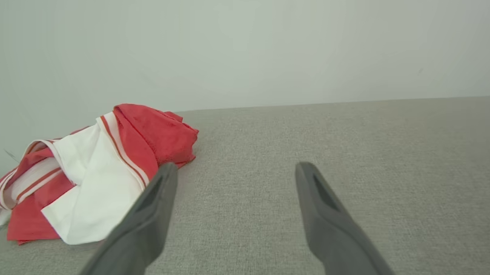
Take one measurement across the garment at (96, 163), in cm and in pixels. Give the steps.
Real span ≈ 19.7 cm
Opposite edges: (12, 239), (157, 110)
Apparent span = √((157 - 12)² + (239 - 110)²) = 194 px
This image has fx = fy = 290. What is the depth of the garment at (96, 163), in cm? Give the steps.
Depth = focal length × real span / apparent span = 290 × 19.7 / 194 = 29.4 cm
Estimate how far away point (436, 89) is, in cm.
60.9
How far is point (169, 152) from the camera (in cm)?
32.5
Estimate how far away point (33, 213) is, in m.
0.30
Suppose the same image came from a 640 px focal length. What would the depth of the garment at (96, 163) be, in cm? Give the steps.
Depth = focal length × real span / apparent span = 640 × 19.7 / 194 = 65.0 cm
